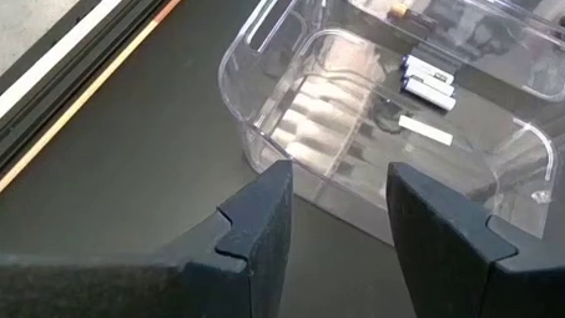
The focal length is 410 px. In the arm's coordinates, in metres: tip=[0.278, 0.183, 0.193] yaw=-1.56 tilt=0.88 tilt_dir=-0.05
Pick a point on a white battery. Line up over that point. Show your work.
White battery: pixel (415, 85)
Spot straight below the gripper: (301, 279)
Gap right in the image ≈ 0.089 m
Gap up in the image ≈ 0.141 m
Image right, in the arm's axes = (cos(yaw), sin(yaw)) = (cos(-1.56), sin(-1.56)) = (0.011, -1.000)
Image up, in the arm's axes = (-sin(yaw), cos(yaw)) = (1.000, 0.011)
Move = gap right × image right + gap up × image up = 0.089 × (0.011, -1.000) + 0.141 × (1.000, 0.011) = (0.142, -0.087) m
Goal = tip + move = (0.278, 0.183) + (0.142, -0.087) = (0.420, 0.096) m
Distance to move = √(0.142² + (-0.087)²) = 0.167 m
Lined up already (within 0.02 m)? 0.167 ≥ 0.02, so no
